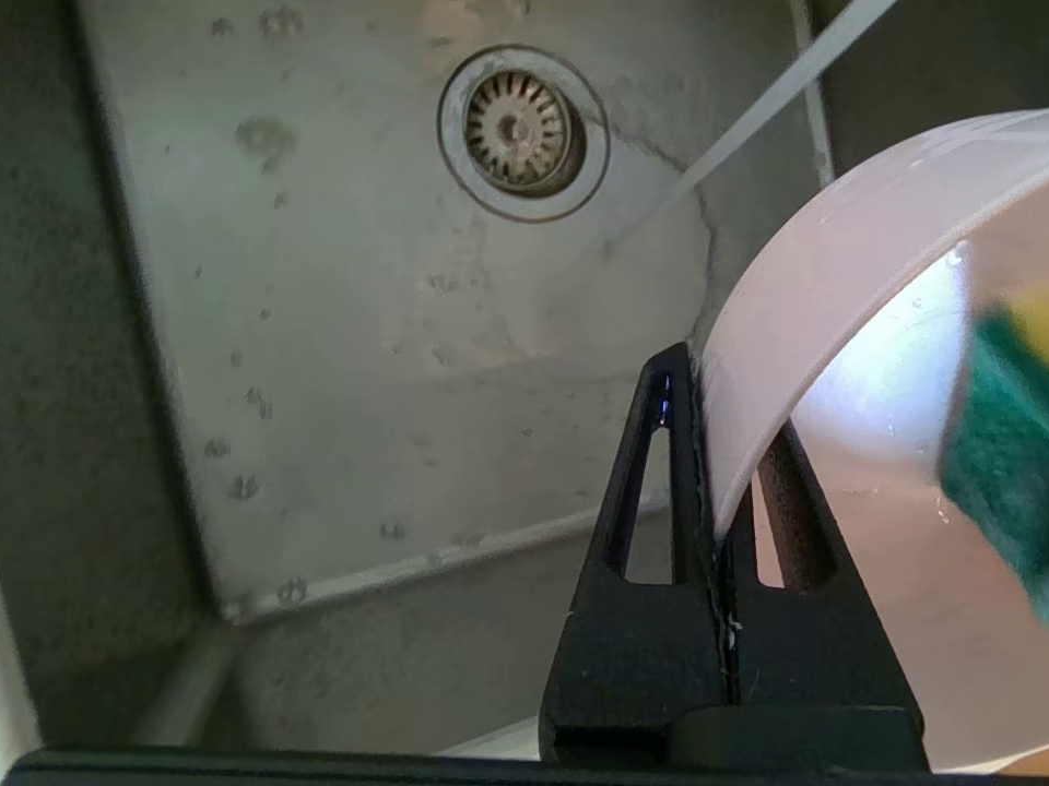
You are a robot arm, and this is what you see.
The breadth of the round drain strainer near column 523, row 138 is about 4.6in.
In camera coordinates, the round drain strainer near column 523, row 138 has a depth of 19.2in.
